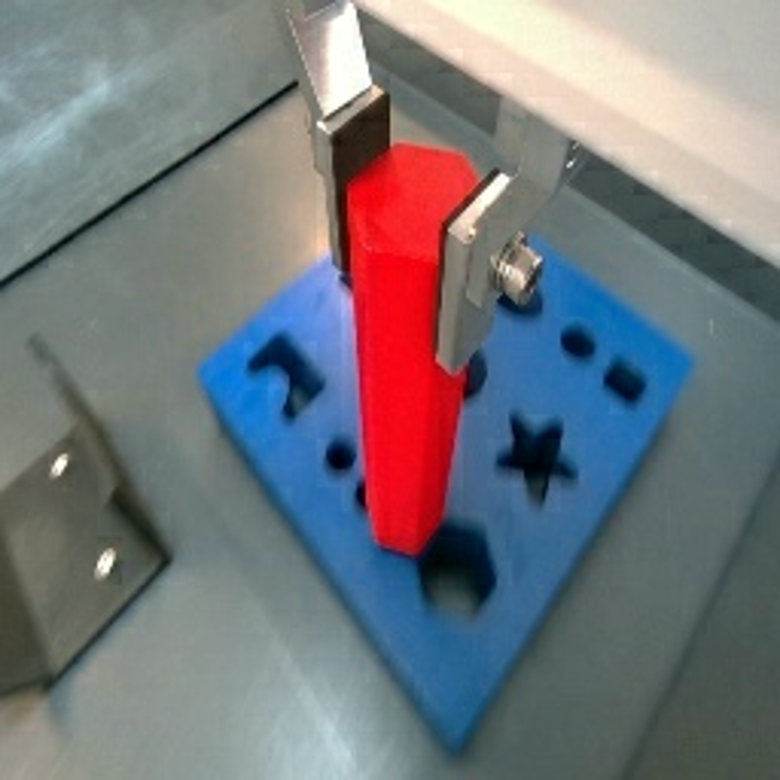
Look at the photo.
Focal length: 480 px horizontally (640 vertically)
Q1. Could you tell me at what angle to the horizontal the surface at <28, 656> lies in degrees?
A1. 46°

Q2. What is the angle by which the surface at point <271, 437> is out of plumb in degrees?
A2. 88°

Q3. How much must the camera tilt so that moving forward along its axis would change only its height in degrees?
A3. 35°

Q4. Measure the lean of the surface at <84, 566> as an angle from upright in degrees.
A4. 89°

